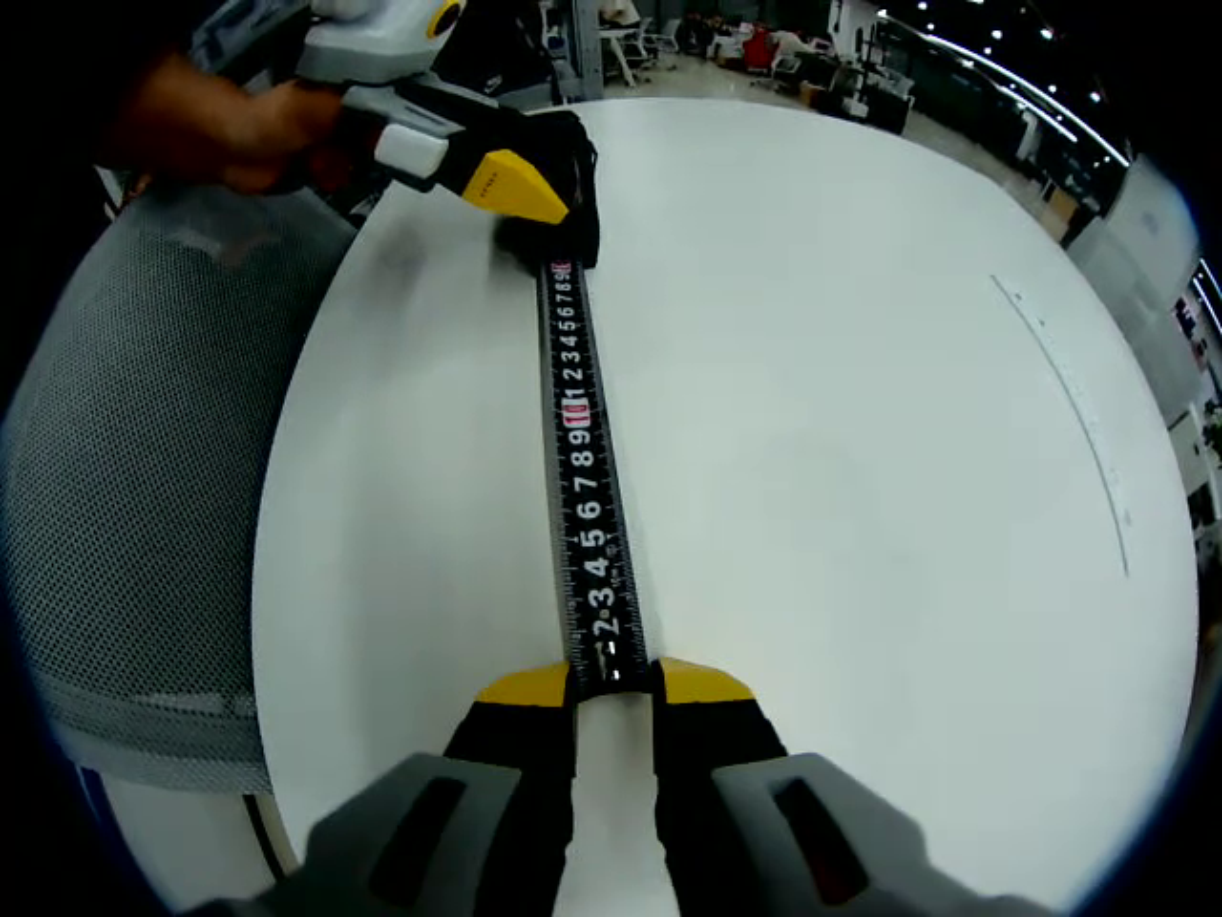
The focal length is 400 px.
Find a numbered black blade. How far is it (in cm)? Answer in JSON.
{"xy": [604, 635], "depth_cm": 11.3}
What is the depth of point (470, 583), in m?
0.14
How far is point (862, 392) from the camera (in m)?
0.17
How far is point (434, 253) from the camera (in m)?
0.23
